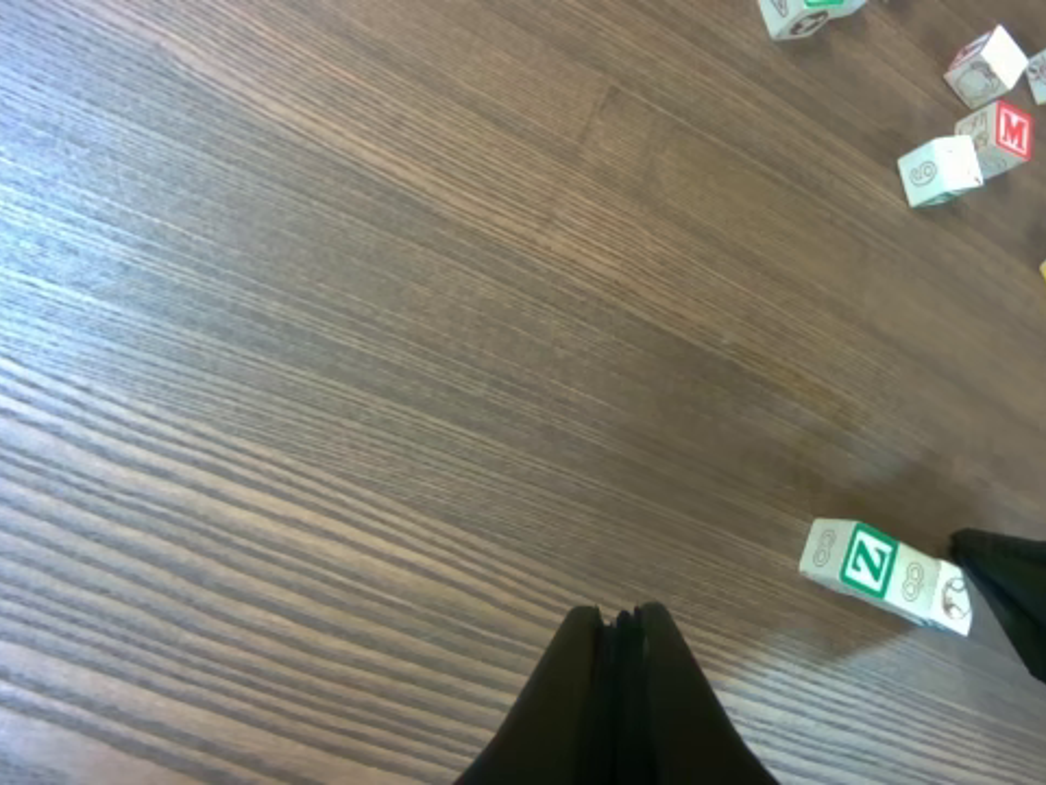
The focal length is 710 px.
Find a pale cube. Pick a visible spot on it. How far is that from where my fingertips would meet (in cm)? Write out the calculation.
Where the fingertips would meet: at (614, 645), depth ~ 9.5 cm
Pale cube: at (938, 166), depth ~ 38.7 cm
Ahead = object depth - fingertip depth = 38.7 - 9.5 = 29.2 cm
Right of the fingertips ~ 17.5 cm
Down from the fingertips ~ -15.9 cm
Total distance = sqrt(ahead**2 + right**2 + down**2) = sqrt(29.2**2 + 17.5**2 + (-15.9)**2) = 37.6 cm
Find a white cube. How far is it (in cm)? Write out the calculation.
Position in the image: (992, 62)
Opposite edges: (968, 46), (1005, 92)
Size in the image = sqrt((1005 - 968)**2 + (92 - 46)**2) = 59 px
Physical size ~ 3.5 cm
Depth = focal length * physical size / size in the image = 710 * 3.5 / 59 = 42.1 cm
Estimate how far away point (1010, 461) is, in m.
0.418
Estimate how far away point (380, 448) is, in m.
0.280
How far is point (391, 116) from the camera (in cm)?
29.8
